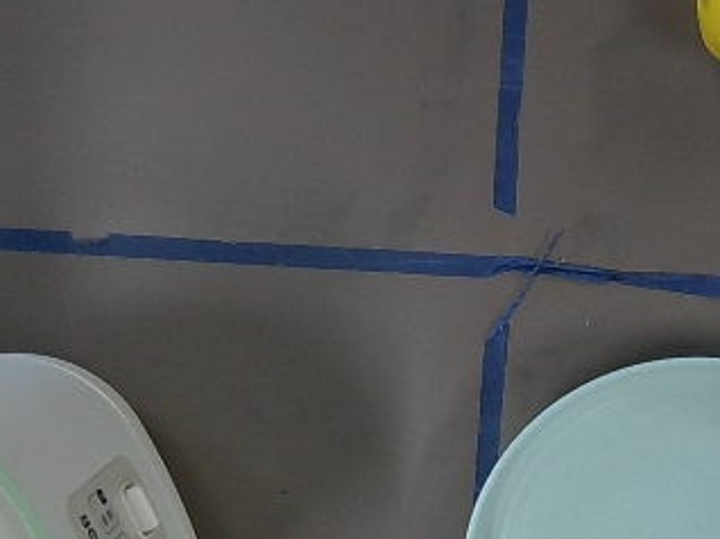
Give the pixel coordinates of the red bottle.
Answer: This photo doesn't show any red bottle.
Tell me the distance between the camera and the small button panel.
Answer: 39.1 cm
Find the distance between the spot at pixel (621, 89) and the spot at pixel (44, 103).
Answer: 24.8 cm
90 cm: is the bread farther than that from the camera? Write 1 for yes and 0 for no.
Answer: I can't tell, because I don't see any bread.
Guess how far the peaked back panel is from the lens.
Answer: This photo doesn't show any peaked back panel.
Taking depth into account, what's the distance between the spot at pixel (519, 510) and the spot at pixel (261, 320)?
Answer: 14.3 cm
